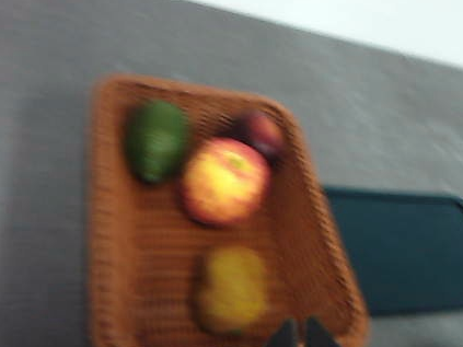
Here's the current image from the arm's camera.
Which side of the wicker basket seen at (117,280) do I nudge, left or right, so it ends up farther from the middle of the image?
right
Cropping in from just one edge, from which edge, bottom or top, would the green fruit seen at (157,139) survive longer than the golden fruit seen at (233,287)?
bottom
If the image's left-right axis were kept as is, which side of the green fruit seen at (157,139) would the golden fruit seen at (233,287) be on: right or left?
right
If the golden fruit seen at (233,287) shifted slightly left in the frame, would the horizontal distance between the golden fruit seen at (233,287) and the green fruit seen at (157,139) shrink?
yes
